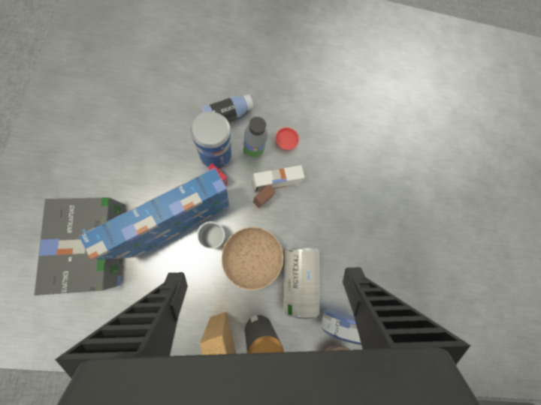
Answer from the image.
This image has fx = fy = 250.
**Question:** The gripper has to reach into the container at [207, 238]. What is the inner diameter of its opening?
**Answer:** ~4.5 cm

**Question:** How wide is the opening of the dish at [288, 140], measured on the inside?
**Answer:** ~4.9 cm

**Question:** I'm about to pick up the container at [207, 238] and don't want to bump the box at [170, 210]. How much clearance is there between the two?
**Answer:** ~1.4 cm

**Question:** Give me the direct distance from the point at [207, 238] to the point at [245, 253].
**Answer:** ~8.1 cm

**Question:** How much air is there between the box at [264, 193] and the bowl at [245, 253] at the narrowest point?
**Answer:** ~4.4 cm

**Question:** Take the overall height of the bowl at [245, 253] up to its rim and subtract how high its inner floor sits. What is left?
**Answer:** ~5.1 cm

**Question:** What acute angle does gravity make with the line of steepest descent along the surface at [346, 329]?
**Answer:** ~67 deg

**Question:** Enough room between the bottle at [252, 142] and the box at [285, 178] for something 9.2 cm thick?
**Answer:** No

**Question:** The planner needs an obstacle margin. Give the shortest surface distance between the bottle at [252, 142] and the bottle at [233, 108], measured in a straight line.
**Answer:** ~5.4 cm

